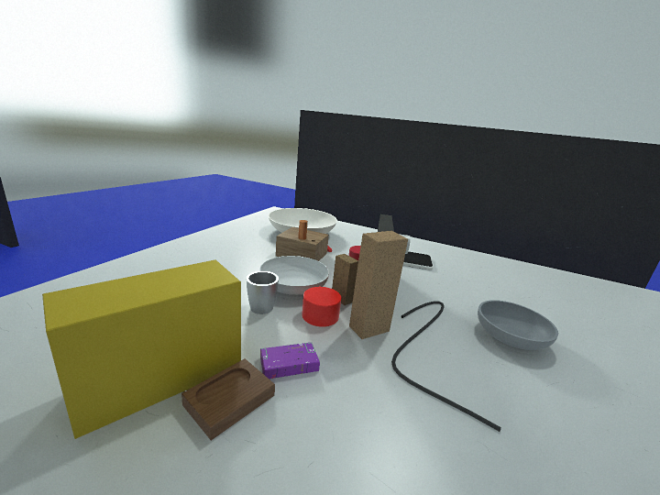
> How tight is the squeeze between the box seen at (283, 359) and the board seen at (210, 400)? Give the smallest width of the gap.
Around 5 mm
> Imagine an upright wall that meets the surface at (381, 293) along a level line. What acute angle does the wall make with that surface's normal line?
Around 90°
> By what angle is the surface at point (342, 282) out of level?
Around 89°
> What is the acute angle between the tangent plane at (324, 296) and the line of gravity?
Around 90°
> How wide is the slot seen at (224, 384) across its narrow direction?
Around 27 mm
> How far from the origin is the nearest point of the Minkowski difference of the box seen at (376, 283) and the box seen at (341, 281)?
Around 51 mm
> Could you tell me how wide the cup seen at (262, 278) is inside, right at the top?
Around 41 mm
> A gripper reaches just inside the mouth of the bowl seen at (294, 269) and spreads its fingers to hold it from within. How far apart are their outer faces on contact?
Around 117 mm
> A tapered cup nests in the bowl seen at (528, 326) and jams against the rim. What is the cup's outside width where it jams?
Around 100 mm
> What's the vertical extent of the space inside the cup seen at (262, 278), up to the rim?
Around 46 mm
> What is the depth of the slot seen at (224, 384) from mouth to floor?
Around 4 mm
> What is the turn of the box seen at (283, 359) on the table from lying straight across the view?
Around 18°
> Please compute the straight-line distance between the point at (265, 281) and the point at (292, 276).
Around 96 mm
